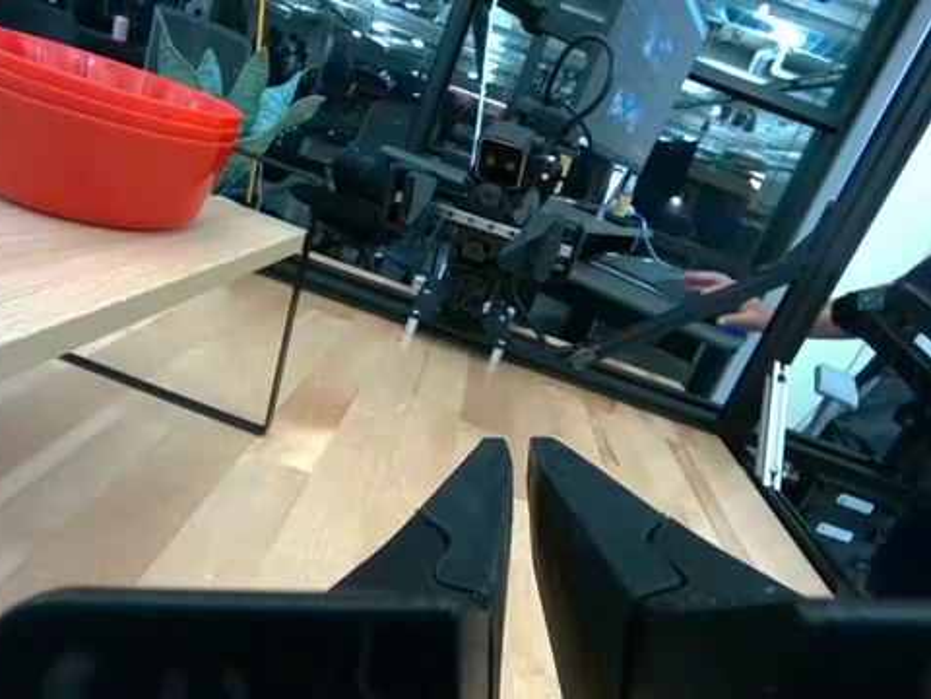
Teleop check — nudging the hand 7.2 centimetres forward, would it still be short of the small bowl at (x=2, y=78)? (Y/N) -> Y
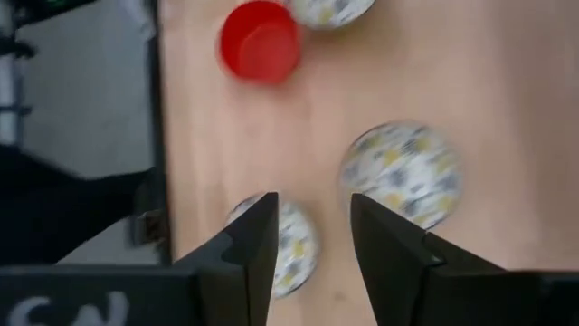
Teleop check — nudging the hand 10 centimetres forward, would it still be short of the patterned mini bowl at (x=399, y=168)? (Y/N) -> Y
